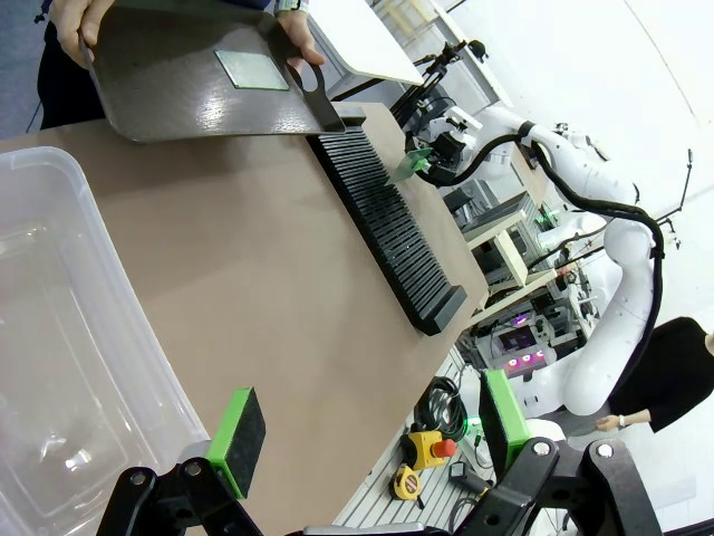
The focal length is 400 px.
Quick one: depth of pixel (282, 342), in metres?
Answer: 0.519 m
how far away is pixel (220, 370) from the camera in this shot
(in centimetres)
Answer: 43.4 cm
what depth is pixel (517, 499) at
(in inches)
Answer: 3.0 in
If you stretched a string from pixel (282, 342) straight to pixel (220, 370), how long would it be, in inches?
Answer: 4.1 in
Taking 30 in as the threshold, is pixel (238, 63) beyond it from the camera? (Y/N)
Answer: N
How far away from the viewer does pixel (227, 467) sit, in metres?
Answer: 0.099 m
